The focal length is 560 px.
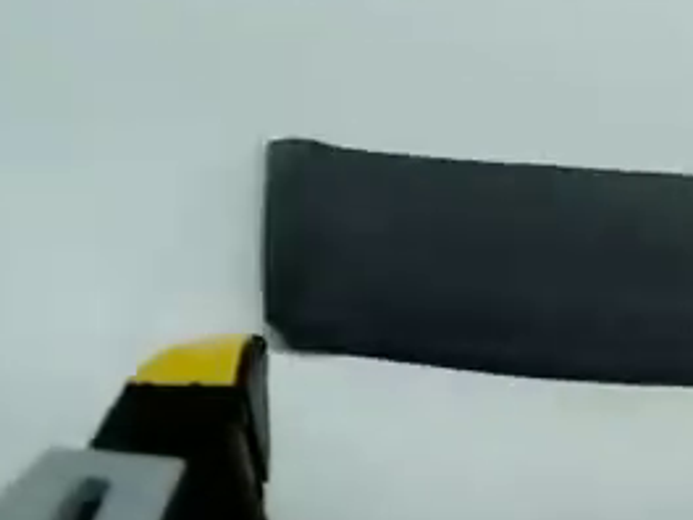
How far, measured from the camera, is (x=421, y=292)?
0.607 ft

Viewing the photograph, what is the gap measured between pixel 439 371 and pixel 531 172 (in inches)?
4.21

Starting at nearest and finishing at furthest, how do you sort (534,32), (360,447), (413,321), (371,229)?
(360,447)
(413,321)
(371,229)
(534,32)

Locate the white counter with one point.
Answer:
[3,19]

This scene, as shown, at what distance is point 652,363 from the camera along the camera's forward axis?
170 mm

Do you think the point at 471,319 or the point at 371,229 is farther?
the point at 371,229

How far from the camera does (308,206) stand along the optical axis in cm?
20.3

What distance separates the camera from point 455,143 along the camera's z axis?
0.779ft

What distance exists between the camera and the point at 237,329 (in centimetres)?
17.1

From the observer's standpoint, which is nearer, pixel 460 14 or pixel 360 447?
pixel 360 447

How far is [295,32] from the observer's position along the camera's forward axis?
281 millimetres

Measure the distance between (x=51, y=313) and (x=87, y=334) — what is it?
0.62 inches

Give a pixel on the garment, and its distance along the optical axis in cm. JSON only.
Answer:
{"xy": [607, 266], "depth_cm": 19.6}

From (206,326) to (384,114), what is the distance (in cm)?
13.1

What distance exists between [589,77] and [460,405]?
0.736 feet

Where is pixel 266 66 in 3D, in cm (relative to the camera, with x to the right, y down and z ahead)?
(-4.2, -9.1, 25.8)

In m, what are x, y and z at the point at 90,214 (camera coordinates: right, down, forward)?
(-0.096, -0.011, 0.191)

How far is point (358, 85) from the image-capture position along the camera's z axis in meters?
0.257

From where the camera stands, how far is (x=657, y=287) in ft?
0.627
